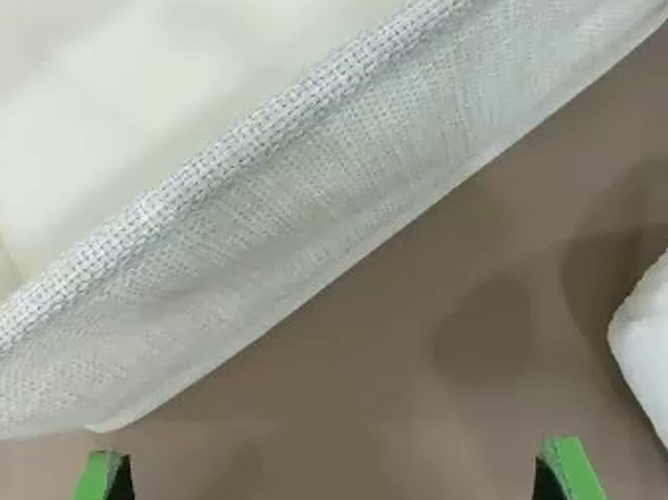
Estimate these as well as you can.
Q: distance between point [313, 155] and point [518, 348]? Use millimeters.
Best guess: 134mm.
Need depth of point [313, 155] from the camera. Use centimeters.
Roughly 12.7cm.
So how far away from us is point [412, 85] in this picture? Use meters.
Roughly 0.125m.
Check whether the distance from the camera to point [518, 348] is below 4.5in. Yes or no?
No.
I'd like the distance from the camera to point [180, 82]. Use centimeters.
Close to 25.4cm.
